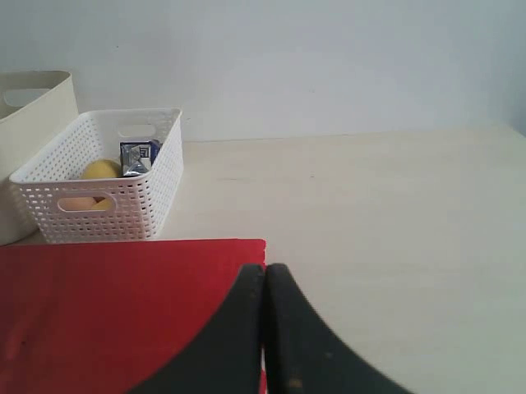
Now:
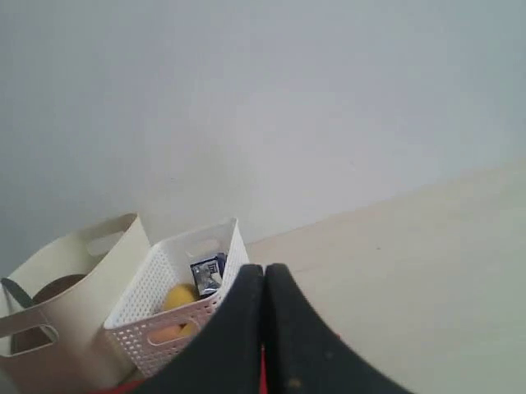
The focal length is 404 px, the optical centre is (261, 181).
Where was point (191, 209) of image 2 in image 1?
[132, 87]
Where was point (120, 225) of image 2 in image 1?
[47, 81]
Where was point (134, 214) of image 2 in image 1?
[66, 73]
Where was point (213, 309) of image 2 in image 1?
[136, 189]
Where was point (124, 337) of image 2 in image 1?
[31, 195]
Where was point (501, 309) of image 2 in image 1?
[407, 254]
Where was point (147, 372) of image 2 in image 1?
[49, 236]
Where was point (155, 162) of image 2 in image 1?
[103, 21]
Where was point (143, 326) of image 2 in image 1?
[55, 189]
